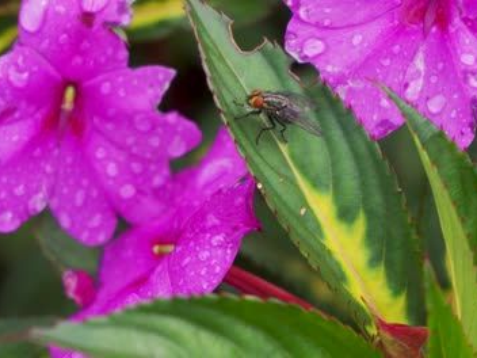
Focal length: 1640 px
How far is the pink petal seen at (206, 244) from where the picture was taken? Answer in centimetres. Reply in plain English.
Relative to the camera, the pink petal seen at (206, 244) sits at a depth of 19.7cm.
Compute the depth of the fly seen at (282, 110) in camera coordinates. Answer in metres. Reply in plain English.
Looking through the camera, the fly seen at (282, 110) is about 0.196m away.
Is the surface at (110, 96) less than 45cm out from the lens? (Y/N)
Y
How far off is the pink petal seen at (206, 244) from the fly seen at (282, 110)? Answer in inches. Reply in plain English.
Taking depth into account, the fly seen at (282, 110) and the pink petal seen at (206, 244) are 0.7in apart.
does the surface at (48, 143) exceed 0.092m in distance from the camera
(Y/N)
Y
